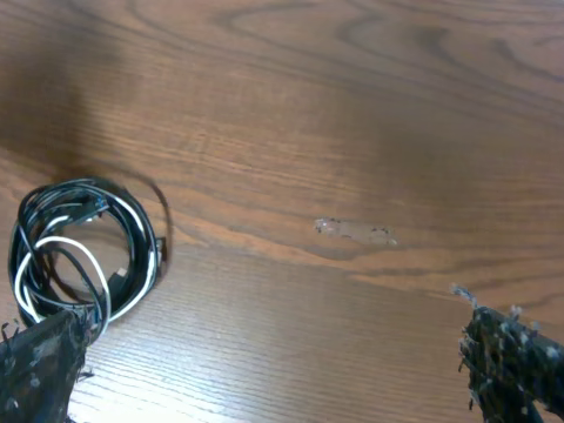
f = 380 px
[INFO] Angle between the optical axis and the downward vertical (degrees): 10
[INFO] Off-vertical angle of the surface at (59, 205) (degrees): 72
